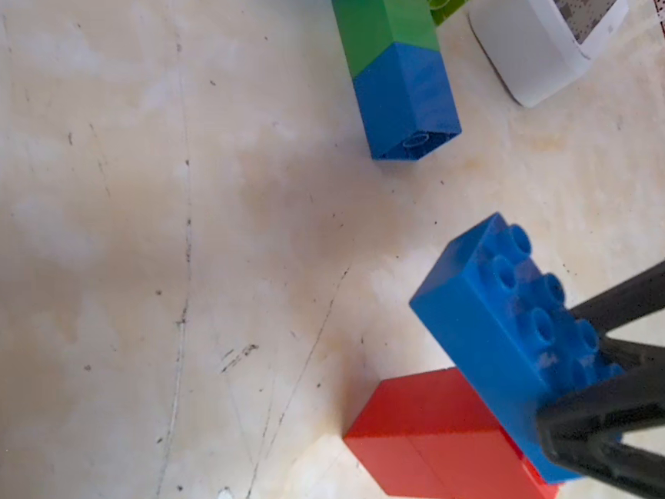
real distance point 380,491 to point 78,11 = 19.4 cm
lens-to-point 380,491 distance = 20.1 cm
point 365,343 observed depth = 21.7 cm
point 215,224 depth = 19.4 cm
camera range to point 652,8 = 58.0 cm
